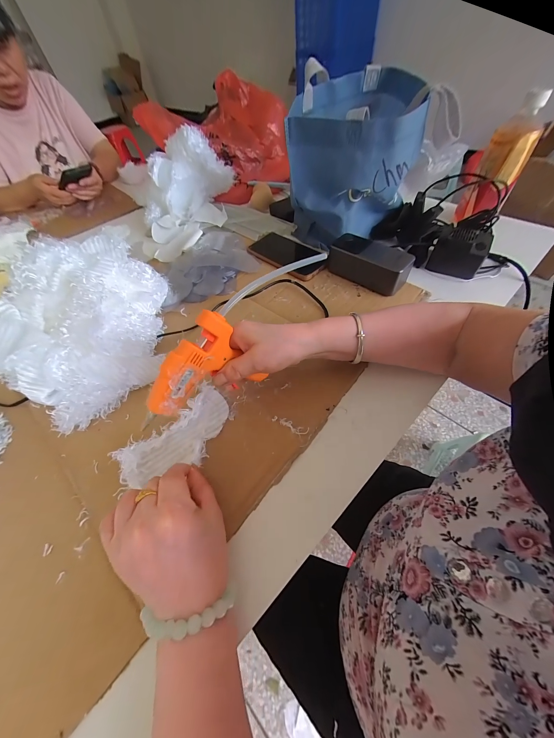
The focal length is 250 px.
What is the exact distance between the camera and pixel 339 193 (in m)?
0.418

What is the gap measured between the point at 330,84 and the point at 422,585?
0.650m

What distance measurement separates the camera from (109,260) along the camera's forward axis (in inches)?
14.29

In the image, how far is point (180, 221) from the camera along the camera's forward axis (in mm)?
594

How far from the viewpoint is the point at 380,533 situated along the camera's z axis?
297 millimetres

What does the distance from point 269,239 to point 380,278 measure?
260mm

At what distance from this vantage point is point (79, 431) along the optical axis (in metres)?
0.318

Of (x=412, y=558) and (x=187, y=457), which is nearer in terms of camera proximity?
(x=412, y=558)

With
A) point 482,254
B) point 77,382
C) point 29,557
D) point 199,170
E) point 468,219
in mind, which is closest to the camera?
point 29,557

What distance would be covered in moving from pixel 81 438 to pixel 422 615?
15.17 inches

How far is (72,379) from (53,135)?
1147mm

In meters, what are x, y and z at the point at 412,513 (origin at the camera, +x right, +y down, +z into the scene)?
(0.163, 0.174, 0.297)

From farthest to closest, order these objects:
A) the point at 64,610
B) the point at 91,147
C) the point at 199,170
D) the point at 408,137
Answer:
the point at 91,147 → the point at 199,170 → the point at 408,137 → the point at 64,610

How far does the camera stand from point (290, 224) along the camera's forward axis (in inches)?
21.89

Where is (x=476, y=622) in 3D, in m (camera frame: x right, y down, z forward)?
(0.125, 0.159, 0.154)

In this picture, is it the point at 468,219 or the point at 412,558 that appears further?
the point at 468,219

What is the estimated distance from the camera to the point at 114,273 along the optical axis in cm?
36.8

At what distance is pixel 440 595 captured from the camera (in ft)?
0.556

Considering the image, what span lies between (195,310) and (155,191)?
0.342m

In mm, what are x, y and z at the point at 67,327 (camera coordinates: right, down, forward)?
(-270, -53, 318)

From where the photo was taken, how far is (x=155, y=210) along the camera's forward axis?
1.943 feet

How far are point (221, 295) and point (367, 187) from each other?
295 millimetres
